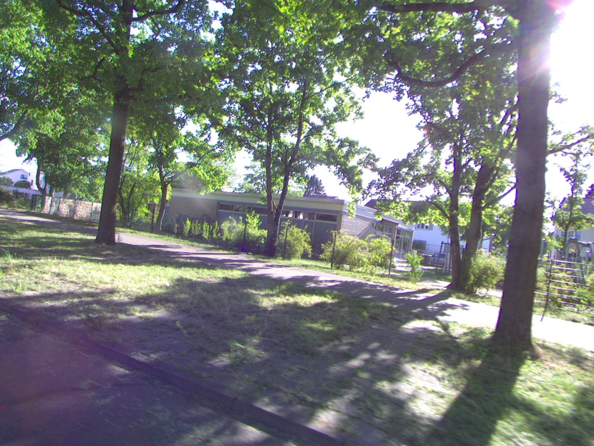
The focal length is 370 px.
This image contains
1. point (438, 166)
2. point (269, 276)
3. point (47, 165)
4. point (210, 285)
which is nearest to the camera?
point (210, 285)

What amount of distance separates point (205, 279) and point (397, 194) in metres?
10.0

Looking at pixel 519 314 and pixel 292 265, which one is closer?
pixel 519 314

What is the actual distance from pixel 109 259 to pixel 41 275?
12.7 ft

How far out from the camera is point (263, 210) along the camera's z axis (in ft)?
89.9

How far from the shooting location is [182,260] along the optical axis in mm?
12662

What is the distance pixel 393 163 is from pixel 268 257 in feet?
22.3

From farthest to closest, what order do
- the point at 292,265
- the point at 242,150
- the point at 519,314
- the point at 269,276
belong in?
the point at 242,150, the point at 292,265, the point at 269,276, the point at 519,314

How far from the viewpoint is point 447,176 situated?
15.8 metres

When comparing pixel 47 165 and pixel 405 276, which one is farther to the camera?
pixel 47 165

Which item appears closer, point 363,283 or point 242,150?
point 363,283

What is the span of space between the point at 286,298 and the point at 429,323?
2.91 metres

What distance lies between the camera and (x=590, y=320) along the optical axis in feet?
35.3

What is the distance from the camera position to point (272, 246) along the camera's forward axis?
18.7 metres

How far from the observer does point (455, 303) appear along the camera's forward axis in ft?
35.1

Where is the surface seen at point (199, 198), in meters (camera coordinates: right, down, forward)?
(-8.17, -1.95, 30.86)

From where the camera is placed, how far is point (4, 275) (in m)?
6.50

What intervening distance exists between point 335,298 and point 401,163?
915 centimetres

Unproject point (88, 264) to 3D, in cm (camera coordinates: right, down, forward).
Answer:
(-501, 95, 869)

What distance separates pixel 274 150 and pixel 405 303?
11081 mm

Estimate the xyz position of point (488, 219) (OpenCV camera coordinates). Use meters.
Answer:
(7.19, -0.13, 14.53)

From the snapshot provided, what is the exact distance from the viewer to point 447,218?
15270 millimetres

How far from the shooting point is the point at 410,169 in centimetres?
1705
